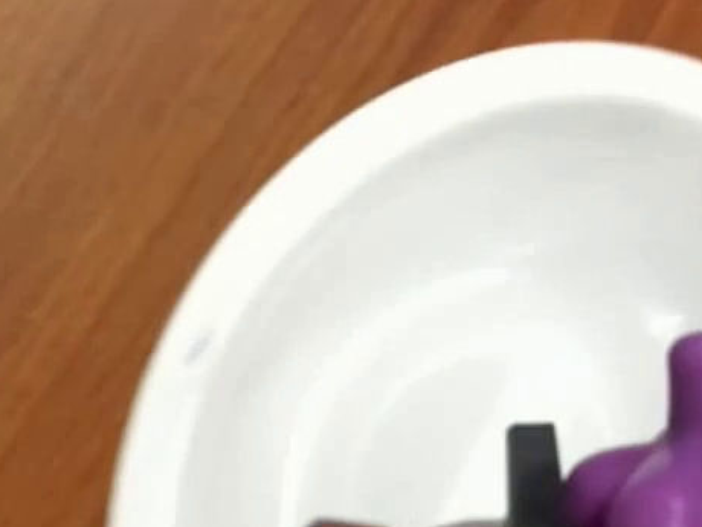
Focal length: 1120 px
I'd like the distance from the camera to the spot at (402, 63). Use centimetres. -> 30.0 cm.
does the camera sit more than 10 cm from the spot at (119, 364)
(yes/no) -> Yes.
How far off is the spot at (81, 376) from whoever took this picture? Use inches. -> 10.7 in.
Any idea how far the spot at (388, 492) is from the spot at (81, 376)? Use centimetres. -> 7.7 cm.
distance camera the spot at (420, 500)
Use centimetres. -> 27.9 cm.
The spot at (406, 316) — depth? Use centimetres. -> 27.1 cm.
